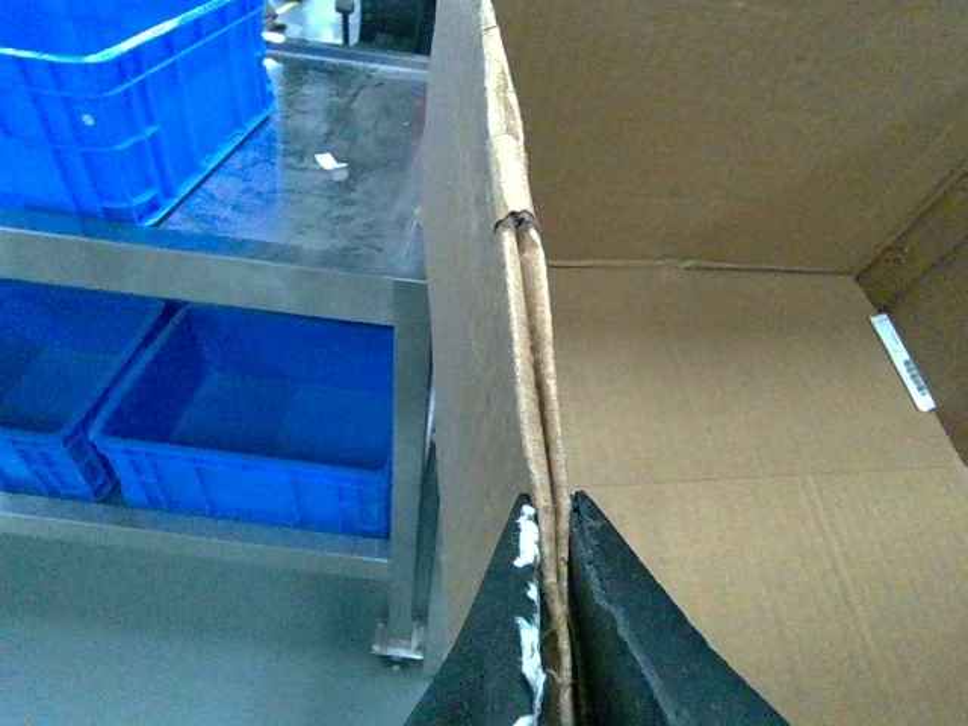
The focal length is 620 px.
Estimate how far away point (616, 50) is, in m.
0.255
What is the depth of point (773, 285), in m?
0.399
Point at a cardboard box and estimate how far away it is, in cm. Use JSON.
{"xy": [734, 158], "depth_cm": 31.7}
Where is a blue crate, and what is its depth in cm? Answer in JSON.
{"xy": [129, 97], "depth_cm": 57.1}
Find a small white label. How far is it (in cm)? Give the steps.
Position in the image: (893, 341)
Opposite edges: (877, 314), (929, 410)
Size in the image = √((929 − 877)² + (410 − 314)²) = 109 px
Physical size ≈ 6.8 cm
Distance from the camera = focal length × physical size / size in the image = 620 × 6.8 / 109 = 38.7 cm
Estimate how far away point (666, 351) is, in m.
0.355
